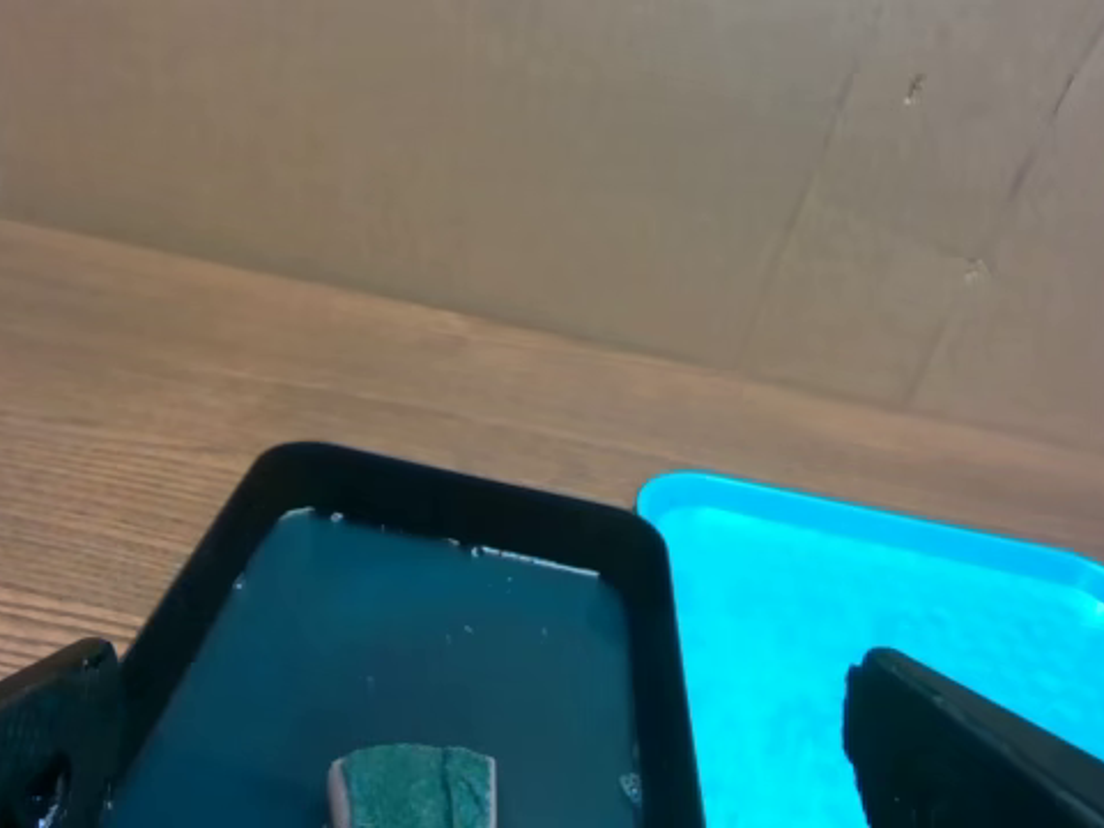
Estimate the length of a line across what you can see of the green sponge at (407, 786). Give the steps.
Actual size ≈ 5.1 cm
Endpoints: (327, 786), (495, 786)
Size in the image = 495 - 327 = 168 px
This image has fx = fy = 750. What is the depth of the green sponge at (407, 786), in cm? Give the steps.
Distance from the camera = focal length · actual size / size in the image = 750 · 5.1 / 168 = 22.8 cm
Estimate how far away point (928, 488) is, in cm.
51.1
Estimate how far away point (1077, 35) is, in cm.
48.3
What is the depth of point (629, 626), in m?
0.333
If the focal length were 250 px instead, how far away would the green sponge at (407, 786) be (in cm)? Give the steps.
Distance from the camera = focal length · actual size / size in the image = 250 · 5.1 / 168 = 7.6 cm
